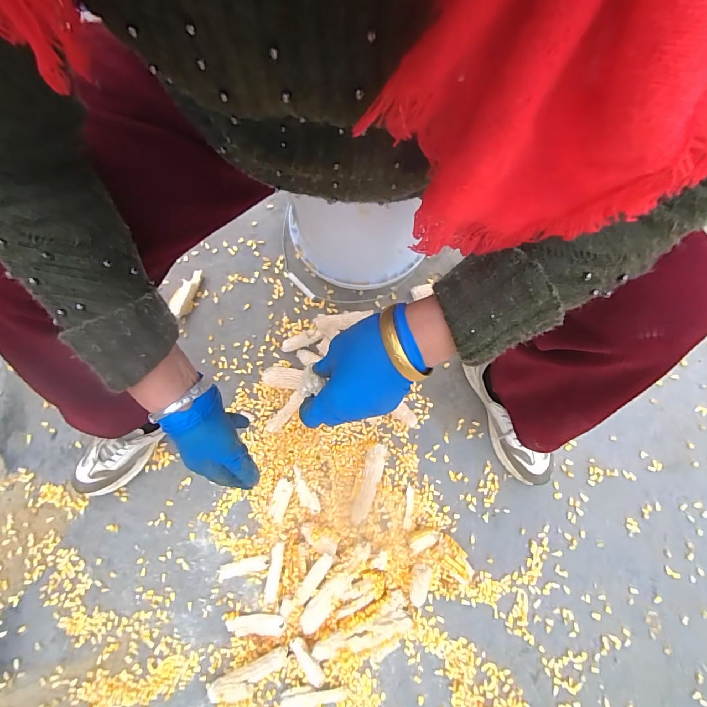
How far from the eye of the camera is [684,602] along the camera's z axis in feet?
2.130

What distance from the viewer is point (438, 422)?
725 millimetres

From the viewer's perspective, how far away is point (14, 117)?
0.212 m

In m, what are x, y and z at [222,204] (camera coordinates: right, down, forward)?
(-0.151, -0.172, 0.433)

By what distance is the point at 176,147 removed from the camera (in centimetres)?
39.9

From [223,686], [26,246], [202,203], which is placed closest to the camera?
[26,246]

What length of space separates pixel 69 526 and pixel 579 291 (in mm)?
894

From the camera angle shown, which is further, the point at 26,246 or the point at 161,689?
the point at 161,689

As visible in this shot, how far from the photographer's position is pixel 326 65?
191 millimetres

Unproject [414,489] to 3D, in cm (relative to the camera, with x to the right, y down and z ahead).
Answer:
(11.3, 25.3, 69.6)

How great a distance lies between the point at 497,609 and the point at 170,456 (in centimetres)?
65.5

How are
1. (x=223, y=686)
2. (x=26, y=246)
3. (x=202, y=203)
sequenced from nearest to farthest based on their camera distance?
(x=26, y=246), (x=202, y=203), (x=223, y=686)

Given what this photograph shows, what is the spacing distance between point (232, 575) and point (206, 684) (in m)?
0.167

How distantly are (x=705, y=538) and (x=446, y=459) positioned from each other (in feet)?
1.562

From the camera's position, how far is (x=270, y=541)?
669 mm

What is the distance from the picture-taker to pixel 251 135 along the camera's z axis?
0.310 m

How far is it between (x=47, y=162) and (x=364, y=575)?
68.2cm

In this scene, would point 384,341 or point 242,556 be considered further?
point 242,556

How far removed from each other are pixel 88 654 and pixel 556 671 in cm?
80.4

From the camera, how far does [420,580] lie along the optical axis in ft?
2.084

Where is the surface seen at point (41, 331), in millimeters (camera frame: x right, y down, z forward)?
(-340, -24, 407)

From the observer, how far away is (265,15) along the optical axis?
6.65 inches
